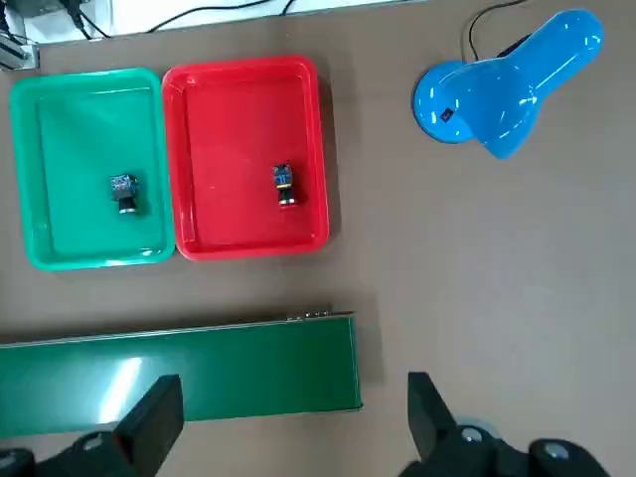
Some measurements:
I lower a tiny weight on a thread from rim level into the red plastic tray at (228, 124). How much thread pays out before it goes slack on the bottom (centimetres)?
3.0
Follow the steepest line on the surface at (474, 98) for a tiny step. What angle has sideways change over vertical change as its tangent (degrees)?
72
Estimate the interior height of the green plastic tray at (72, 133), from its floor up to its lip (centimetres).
2.9
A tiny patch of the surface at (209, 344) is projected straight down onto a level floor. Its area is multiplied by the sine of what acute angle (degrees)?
90
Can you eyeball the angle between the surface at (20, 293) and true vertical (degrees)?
90
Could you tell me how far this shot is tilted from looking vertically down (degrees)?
2
